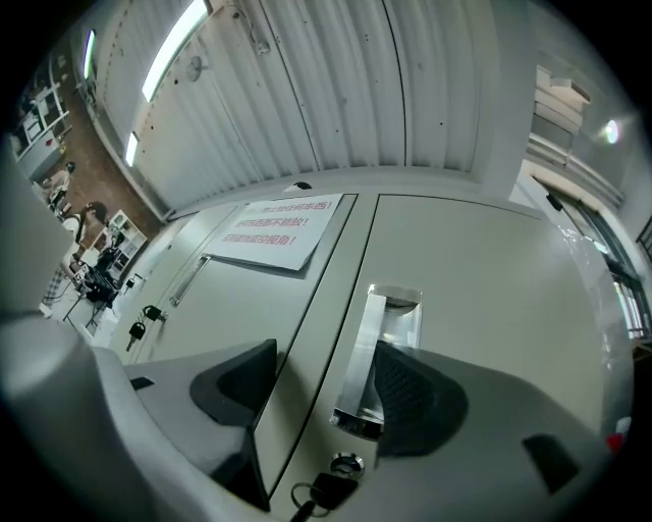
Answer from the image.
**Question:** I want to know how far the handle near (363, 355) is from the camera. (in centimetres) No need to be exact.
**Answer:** 9 centimetres

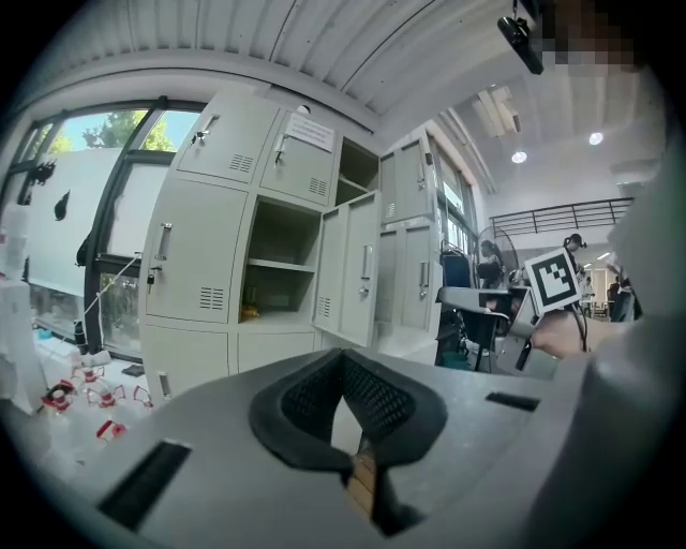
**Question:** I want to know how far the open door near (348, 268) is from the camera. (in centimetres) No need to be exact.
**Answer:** 50 centimetres

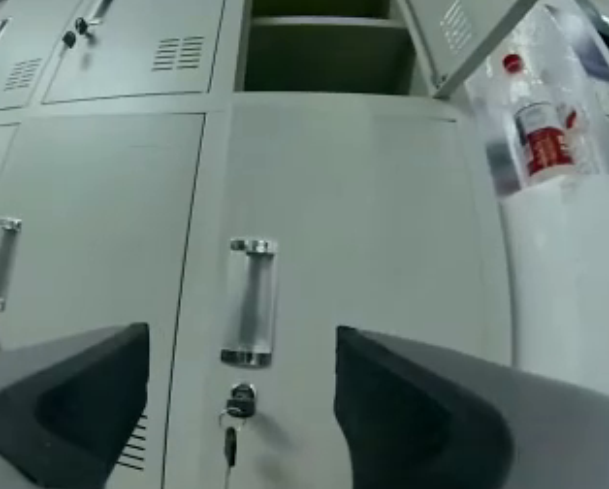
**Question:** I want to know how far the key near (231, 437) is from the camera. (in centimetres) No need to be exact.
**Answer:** 23 centimetres

